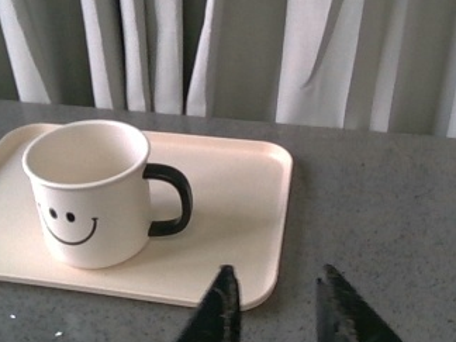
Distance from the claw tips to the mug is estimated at 0.414 metres.
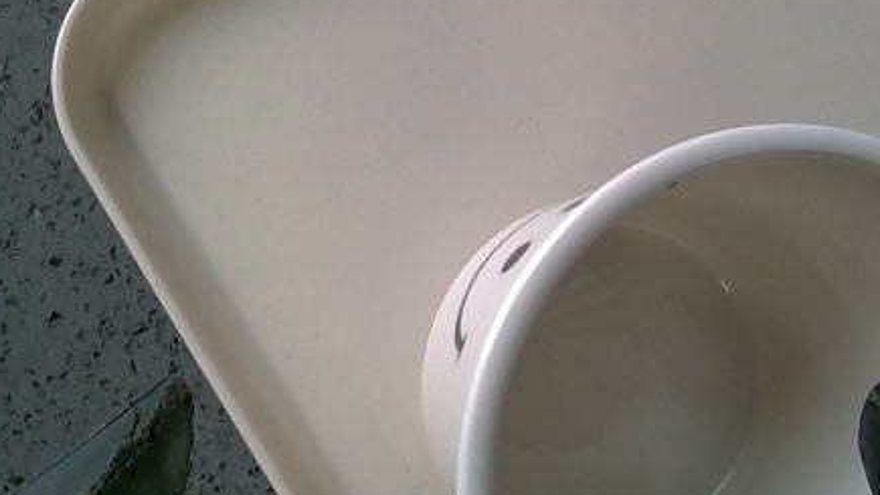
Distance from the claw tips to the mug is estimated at 0.109 metres.
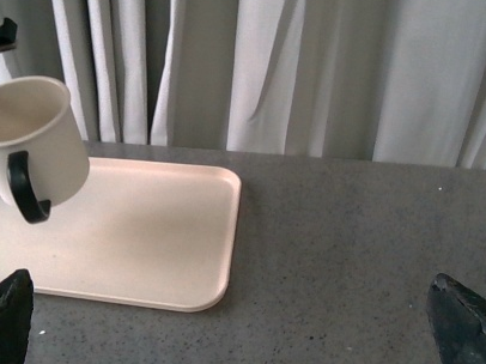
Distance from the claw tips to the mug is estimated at 0.311 metres.
